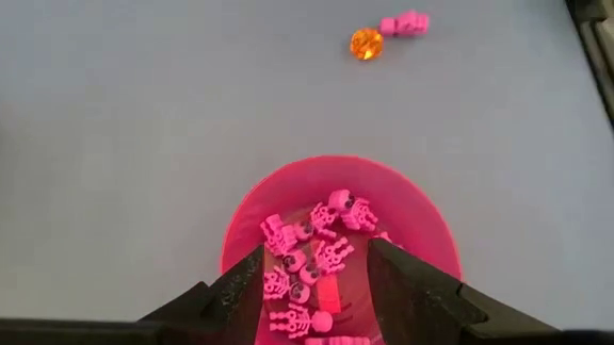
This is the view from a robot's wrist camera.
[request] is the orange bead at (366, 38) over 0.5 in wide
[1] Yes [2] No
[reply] [1]
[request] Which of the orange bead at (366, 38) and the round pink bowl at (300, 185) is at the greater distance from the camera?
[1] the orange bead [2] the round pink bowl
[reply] [1]
